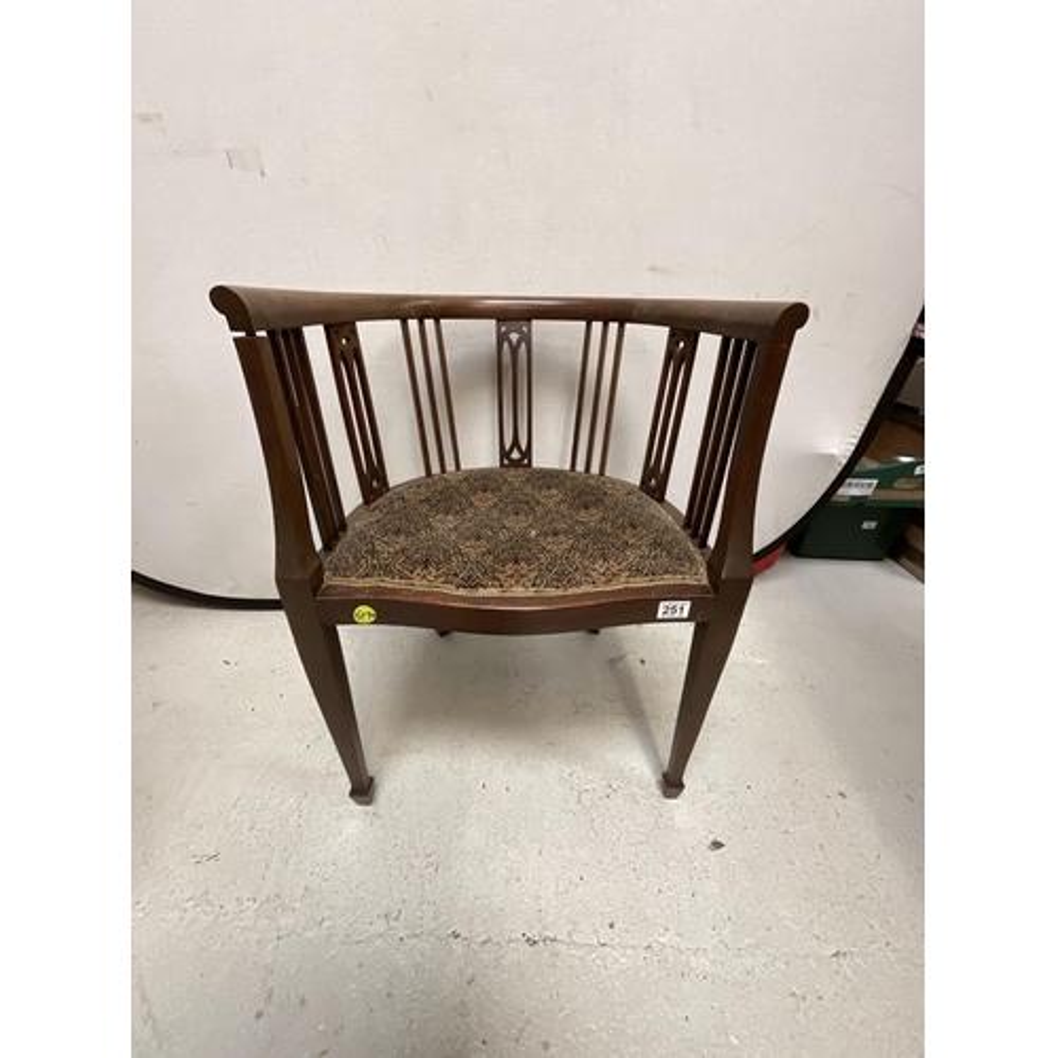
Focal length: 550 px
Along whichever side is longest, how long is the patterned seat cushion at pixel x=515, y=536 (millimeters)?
The estimated length of the patterned seat cushion at pixel x=515, y=536 is 445 mm.

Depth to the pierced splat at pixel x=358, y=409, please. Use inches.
In this image, the depth of the pierced splat at pixel x=358, y=409 is roughly 30.6 in.

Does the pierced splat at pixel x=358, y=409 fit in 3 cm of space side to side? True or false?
false

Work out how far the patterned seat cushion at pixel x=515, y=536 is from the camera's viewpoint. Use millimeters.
The range from the camera to the patterned seat cushion at pixel x=515, y=536 is 689 mm.

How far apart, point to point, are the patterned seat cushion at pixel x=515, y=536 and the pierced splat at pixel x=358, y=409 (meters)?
The patterned seat cushion at pixel x=515, y=536 and the pierced splat at pixel x=358, y=409 are 0.301 m apart.

